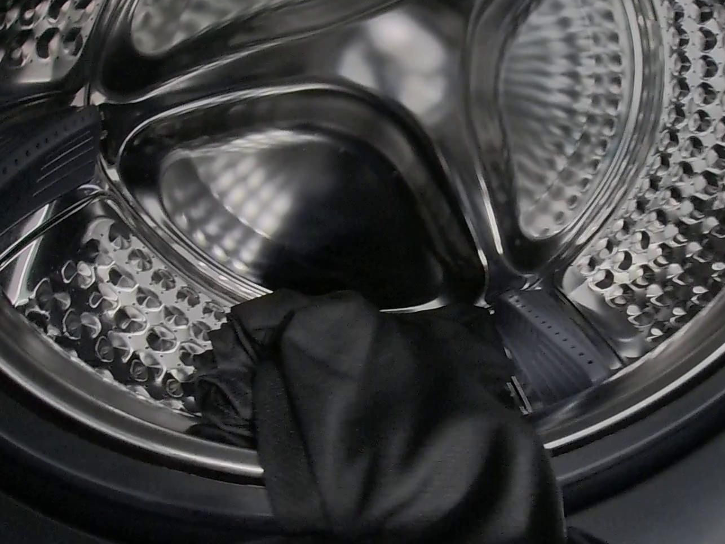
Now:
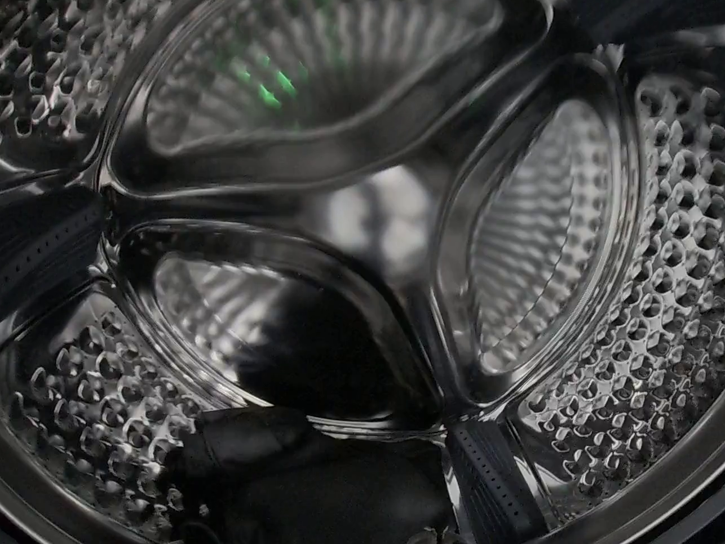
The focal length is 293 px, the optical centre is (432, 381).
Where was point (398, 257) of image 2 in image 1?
[426, 97]
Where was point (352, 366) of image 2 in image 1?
[383, 237]
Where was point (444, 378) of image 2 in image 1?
[486, 244]
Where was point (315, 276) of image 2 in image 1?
[335, 127]
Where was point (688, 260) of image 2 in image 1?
[721, 101]
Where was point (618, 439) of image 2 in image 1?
[679, 288]
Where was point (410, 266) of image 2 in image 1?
[440, 109]
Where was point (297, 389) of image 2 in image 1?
[323, 278]
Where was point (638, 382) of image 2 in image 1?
[692, 225]
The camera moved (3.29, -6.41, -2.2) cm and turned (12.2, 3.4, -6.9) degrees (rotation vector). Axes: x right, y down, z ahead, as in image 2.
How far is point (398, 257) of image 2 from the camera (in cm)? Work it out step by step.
Match in image 1: (426, 97)
Lens distortion: too large to triangulate
Depth ≈ 21.5 cm
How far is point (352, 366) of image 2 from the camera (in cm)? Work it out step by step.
Match in image 1: (383, 237)
Lens distortion: too large to triangulate
Depth ≈ 28.6 cm
